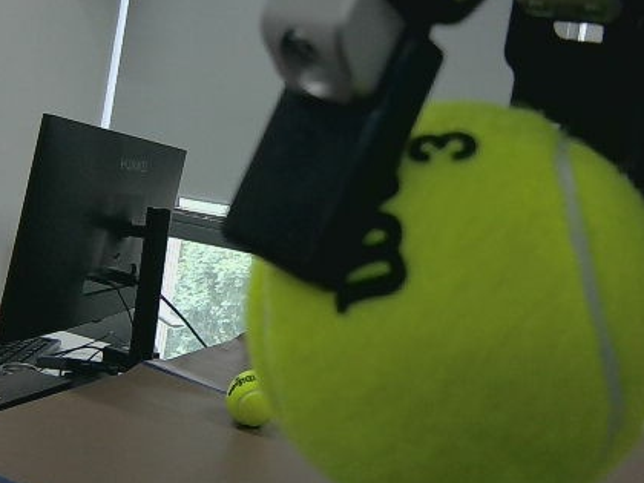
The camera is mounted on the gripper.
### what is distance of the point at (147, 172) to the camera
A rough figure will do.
~125 centimeters

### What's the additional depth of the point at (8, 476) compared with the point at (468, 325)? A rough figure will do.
~55 centimeters

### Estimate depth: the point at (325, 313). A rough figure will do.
~10 centimeters

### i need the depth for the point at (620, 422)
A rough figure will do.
~10 centimeters

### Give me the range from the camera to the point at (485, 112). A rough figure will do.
~11 centimeters

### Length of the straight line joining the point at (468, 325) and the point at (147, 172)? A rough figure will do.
~121 centimeters

